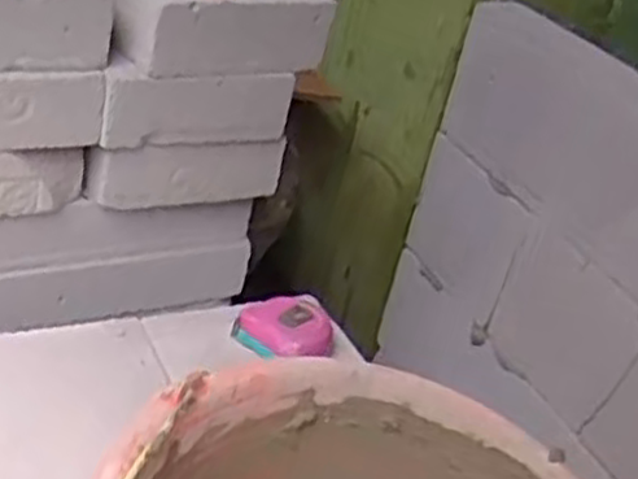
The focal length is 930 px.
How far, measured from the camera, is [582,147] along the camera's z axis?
128.4cm

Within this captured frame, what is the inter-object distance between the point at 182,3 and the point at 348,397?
1.374 feet

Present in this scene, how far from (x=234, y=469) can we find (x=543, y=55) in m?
0.812

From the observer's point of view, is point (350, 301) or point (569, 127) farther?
point (350, 301)

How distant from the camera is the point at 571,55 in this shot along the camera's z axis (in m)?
1.222

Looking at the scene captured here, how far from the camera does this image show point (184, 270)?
1052 millimetres

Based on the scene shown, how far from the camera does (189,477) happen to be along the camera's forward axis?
1.885 feet

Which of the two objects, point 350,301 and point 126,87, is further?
point 350,301

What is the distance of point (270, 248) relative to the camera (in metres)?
2.015

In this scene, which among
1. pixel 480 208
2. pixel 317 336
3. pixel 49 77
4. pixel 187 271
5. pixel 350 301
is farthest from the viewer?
pixel 350 301

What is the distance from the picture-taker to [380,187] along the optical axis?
1608 millimetres

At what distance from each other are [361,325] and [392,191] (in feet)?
1.081

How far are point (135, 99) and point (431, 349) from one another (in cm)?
86.0

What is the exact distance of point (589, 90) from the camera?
122.0cm

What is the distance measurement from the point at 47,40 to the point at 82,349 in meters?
0.294

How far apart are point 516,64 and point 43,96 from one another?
2.223ft

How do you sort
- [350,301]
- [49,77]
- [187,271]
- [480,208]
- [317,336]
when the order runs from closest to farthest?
[49,77]
[317,336]
[187,271]
[480,208]
[350,301]

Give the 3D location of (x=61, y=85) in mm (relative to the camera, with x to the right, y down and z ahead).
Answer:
(-234, -141, 825)

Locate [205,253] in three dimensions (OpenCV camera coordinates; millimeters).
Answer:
(-128, 16, 1051)

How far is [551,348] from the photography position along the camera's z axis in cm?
130.2

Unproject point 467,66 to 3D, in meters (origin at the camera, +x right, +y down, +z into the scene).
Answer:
(0.214, -0.252, 1.389)

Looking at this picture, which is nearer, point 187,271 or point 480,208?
point 187,271

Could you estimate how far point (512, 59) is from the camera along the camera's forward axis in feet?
4.176
